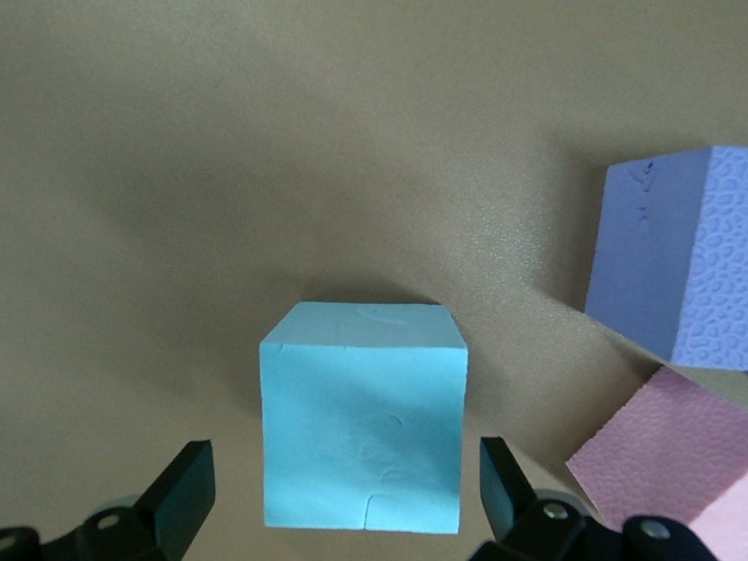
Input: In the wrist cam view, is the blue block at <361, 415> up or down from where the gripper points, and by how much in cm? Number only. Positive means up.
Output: 2.5
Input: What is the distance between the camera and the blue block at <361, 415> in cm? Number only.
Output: 12.9
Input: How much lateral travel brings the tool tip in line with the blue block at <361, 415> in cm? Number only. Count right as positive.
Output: 0.6
